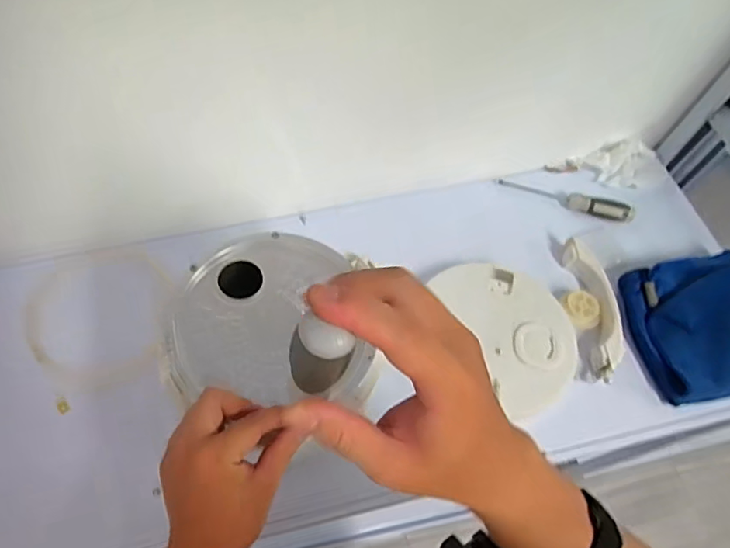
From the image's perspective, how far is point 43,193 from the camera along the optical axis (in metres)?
0.627

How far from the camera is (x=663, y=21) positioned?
2.717ft

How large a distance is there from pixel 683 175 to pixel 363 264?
27.23 inches

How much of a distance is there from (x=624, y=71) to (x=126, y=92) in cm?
72.2

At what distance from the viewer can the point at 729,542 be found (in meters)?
1.747

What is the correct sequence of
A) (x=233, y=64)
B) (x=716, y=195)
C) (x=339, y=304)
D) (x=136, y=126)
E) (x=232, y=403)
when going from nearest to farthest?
(x=339, y=304), (x=232, y=403), (x=136, y=126), (x=233, y=64), (x=716, y=195)

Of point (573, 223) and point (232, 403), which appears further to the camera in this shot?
point (573, 223)

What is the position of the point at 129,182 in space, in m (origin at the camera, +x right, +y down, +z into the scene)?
(-0.323, -0.124, 0.694)

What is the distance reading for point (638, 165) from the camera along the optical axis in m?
0.870

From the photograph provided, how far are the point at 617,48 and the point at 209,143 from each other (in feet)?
2.029

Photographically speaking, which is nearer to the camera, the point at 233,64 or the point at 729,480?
the point at 233,64

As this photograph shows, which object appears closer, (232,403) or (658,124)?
(232,403)

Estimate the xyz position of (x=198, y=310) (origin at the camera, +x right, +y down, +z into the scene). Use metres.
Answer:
(-0.151, 0.033, 0.460)

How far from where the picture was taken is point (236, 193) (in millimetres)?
769

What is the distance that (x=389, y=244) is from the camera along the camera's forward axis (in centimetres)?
81.7

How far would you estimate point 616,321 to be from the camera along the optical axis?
0.718m

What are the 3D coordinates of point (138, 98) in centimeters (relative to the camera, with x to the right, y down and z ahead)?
(-30.5, -23.3, 69.0)

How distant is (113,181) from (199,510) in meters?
0.489

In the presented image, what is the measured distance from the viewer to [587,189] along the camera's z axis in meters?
0.878

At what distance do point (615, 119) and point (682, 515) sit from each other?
128.4 centimetres

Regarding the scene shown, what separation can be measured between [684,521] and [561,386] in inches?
51.17

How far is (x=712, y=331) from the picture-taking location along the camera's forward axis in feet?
2.401

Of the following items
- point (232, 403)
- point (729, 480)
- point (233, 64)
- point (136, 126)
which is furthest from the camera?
point (729, 480)
